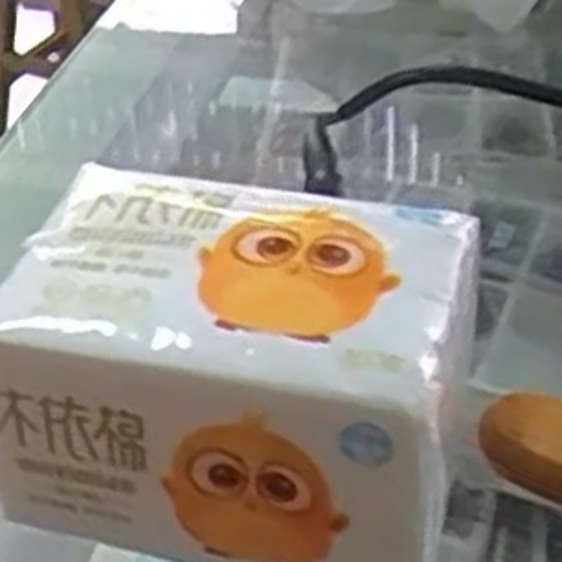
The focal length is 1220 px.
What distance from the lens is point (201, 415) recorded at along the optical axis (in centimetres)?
28.8

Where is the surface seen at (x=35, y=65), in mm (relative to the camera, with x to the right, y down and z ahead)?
(-416, -368, 2038)

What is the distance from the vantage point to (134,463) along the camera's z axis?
30.2cm

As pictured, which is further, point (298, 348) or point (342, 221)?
point (342, 221)

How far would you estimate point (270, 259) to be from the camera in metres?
0.307

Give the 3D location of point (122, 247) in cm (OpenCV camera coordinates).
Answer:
(-4.1, -0.9, 31.4)

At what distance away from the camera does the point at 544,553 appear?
2.208 feet

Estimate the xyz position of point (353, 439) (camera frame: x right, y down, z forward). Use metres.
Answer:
(0.016, 0.036, 0.279)

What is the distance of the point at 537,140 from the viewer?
0.807 metres

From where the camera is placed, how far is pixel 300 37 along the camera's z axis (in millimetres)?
909

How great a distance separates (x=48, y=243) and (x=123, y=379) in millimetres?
51

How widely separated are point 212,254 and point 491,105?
21.28 inches

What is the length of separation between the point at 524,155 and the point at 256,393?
0.573 meters

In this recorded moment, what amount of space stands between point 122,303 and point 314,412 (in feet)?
0.180

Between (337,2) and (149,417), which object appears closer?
(149,417)

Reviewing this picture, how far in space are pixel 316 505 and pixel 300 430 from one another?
22mm

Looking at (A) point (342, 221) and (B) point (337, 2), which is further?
(B) point (337, 2)

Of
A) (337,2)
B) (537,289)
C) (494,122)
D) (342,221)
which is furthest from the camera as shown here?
(494,122)

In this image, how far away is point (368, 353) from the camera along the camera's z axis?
11.14 inches

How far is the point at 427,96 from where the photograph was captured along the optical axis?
2.717 ft

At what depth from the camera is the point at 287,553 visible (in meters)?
0.306

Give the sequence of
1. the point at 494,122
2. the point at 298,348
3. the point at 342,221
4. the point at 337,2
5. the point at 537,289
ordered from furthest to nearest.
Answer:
the point at 494,122 > the point at 537,289 > the point at 337,2 > the point at 342,221 > the point at 298,348
